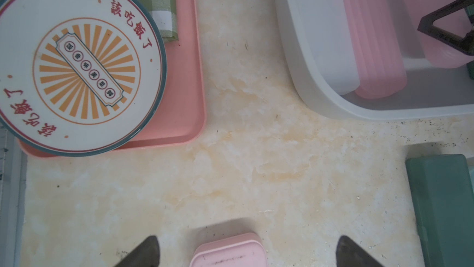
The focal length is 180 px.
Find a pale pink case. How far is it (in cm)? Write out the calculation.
Position in the image: (229, 264)
Endpoints: (190, 262), (267, 262)
Span in the image = 267 - 190 = 77 px
True span ≈ 8.7 cm
Distance = focal length * true span / span in the image = 180 * 8.7 / 77 = 20.3 cm
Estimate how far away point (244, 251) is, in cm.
21.0
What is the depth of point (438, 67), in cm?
27.7
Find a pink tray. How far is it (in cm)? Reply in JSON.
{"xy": [183, 76], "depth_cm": 25.6}
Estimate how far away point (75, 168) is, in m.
0.230
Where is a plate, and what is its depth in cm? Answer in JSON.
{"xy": [70, 63], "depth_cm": 22.8}
